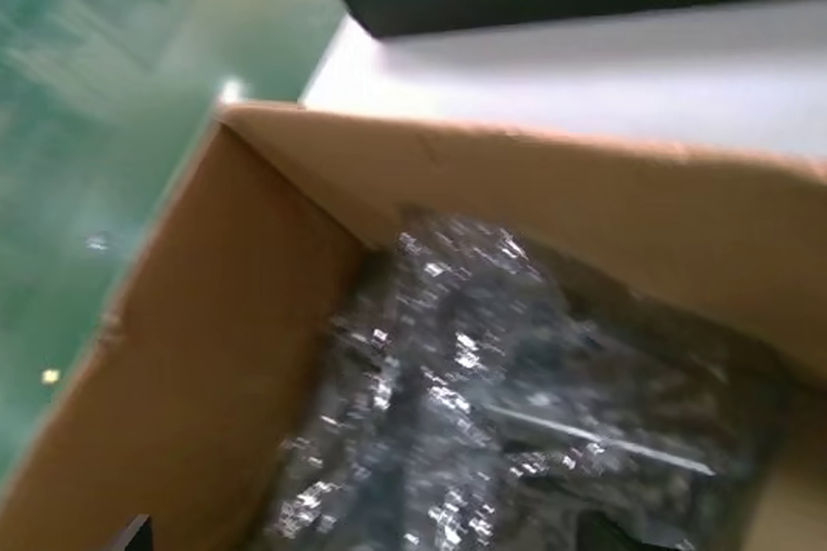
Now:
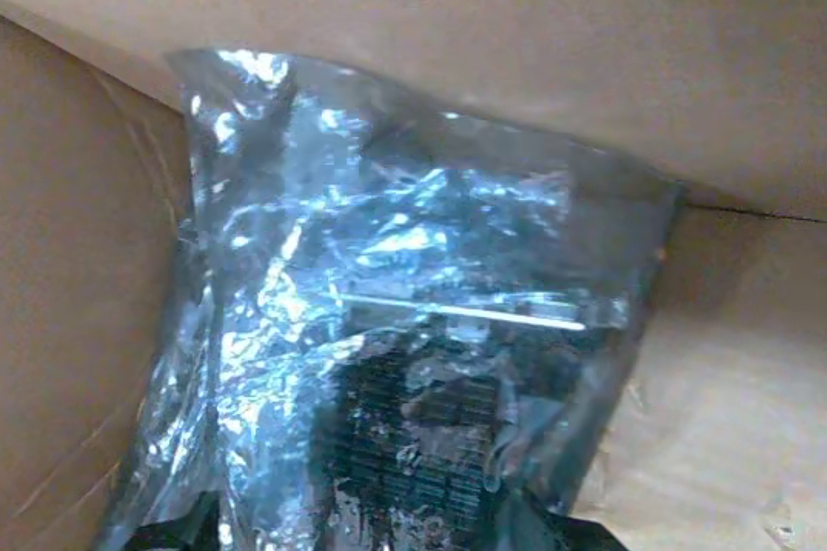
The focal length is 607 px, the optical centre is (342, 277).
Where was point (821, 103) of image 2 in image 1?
out of view
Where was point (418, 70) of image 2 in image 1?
[601, 258]
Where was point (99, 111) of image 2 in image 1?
[294, 224]
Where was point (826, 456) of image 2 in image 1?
out of view
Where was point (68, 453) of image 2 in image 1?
[209, 501]
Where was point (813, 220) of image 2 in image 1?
out of view
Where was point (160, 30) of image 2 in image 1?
[393, 188]
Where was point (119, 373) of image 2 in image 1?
[259, 437]
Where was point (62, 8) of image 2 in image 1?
[315, 158]
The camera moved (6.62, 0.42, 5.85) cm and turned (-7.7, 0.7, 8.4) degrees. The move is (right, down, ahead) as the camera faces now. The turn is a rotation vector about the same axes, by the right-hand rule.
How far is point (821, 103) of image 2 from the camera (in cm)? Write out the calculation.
Match in image 1: out of view, so can't triangulate
Estimated depth ≈ 11.3 cm
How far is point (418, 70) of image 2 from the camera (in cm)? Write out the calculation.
Match in image 1: (601, 258)
Lens distortion: small
Without the rotation = (601, 258) rotated by (7.7, -0.7, -8.4) degrees = (585, 138)
Shift in x = 585 - 418 = 167 px
Pixels from centre = 585 - 342 = 243 px
Depth = (focal length · move right - pixels from centre · move ahead) / shift = (607 · 6.62 - 243 · 5.85) / 167 = (4018.34 - 1421.55) / 167 = 2596.79 / 167 = 15.5 cm
